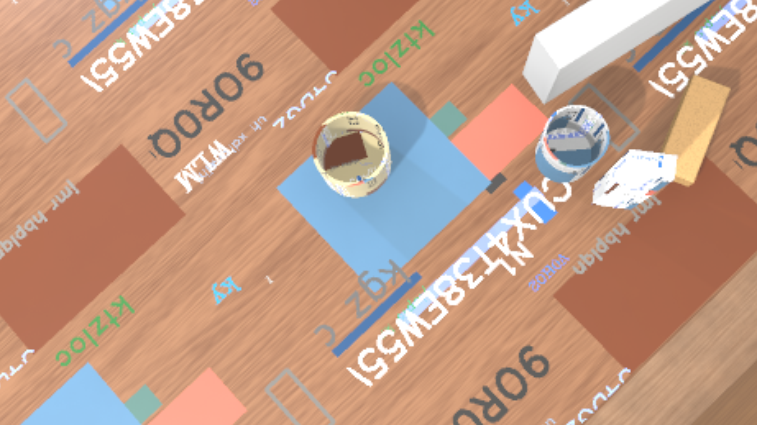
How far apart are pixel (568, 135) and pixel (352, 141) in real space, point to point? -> 145mm
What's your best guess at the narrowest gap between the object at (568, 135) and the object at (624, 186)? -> 8mm
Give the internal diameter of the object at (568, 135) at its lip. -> 37mm
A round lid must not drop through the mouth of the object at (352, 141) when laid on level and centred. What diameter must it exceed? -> 44mm
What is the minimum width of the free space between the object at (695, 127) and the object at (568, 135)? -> 40mm
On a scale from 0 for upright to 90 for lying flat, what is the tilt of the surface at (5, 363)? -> 90 deg
